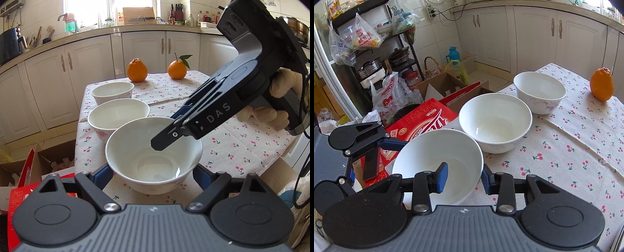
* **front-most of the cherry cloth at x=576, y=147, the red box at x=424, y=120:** cherry cloth
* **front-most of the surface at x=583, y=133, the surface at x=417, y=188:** surface at x=417, y=188
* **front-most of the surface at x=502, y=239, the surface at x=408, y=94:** surface at x=502, y=239
